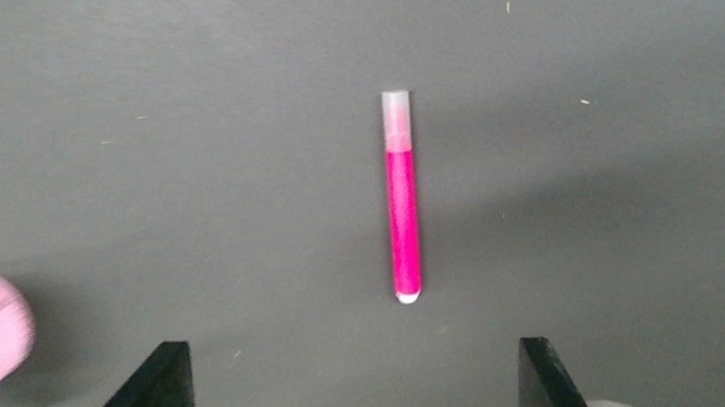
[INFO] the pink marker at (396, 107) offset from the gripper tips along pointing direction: 18.1 centimetres.
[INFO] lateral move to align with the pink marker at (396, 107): Right: 1.2 centimetres.
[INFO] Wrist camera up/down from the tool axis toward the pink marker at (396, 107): Up.
